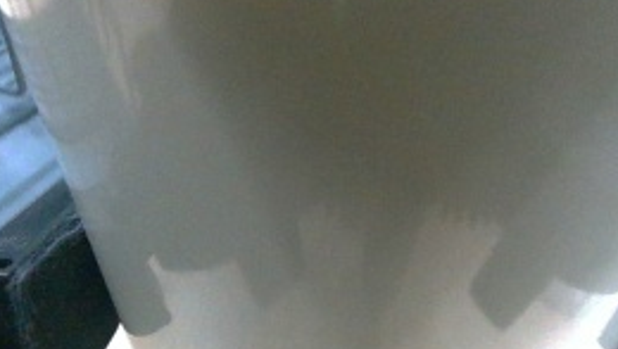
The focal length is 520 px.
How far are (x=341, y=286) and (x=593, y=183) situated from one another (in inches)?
1.01

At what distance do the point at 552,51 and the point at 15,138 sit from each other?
219 millimetres

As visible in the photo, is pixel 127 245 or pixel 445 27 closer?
pixel 445 27

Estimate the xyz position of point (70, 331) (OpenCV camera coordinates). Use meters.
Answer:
(-0.034, 0.023, 0.073)

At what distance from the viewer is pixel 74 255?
73 mm

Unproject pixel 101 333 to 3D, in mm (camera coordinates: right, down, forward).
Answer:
(-33, 25, 81)

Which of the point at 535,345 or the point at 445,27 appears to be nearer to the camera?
the point at 445,27

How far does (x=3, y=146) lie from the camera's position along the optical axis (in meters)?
0.206

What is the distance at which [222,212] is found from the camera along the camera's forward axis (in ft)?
0.167

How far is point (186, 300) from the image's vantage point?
61 millimetres

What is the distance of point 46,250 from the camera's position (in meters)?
0.067

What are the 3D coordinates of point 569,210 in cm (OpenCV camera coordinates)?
(2.4, 0.3, 4.8)

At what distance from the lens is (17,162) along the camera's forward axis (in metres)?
0.199

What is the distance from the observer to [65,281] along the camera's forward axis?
0.234ft

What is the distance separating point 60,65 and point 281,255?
0.093 feet

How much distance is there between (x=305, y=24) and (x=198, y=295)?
3.5cm

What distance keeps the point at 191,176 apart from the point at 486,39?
0.029m

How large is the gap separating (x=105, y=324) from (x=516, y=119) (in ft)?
0.229

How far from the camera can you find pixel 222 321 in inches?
2.37

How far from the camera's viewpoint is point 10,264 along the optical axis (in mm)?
65

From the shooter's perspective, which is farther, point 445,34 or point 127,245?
point 127,245
